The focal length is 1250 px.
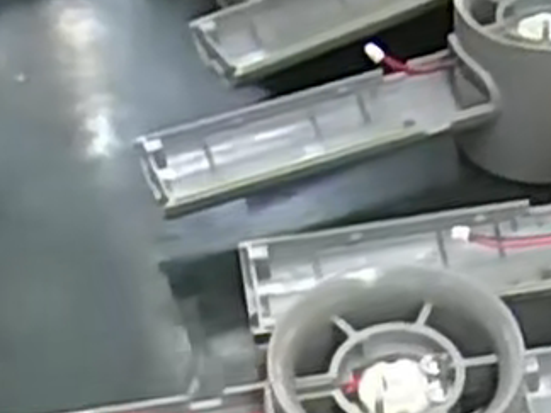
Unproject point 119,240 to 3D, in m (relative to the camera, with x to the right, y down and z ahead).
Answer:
(-0.048, 0.011, 0.394)

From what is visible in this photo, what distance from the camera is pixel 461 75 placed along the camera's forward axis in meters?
0.392

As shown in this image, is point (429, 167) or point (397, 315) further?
point (429, 167)

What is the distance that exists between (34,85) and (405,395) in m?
0.219

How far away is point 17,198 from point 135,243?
4.5 cm

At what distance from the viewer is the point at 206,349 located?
0.366 metres

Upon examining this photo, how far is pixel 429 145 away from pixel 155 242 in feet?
0.300

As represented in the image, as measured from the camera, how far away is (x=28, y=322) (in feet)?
1.237

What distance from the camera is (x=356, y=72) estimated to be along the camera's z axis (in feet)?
1.305

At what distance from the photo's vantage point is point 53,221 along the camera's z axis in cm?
40.2

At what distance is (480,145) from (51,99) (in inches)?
5.95

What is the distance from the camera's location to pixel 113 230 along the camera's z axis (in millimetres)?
397

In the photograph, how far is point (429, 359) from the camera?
29.1 cm

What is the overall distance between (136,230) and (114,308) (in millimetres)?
31

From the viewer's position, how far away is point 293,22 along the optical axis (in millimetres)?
430

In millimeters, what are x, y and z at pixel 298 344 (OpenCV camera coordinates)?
(5, 32, 290)

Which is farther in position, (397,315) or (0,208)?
(0,208)

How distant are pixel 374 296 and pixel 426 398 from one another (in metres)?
0.030

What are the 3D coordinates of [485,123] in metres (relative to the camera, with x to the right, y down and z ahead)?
(0.066, -0.026, 0.388)

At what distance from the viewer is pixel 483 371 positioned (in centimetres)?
28.8
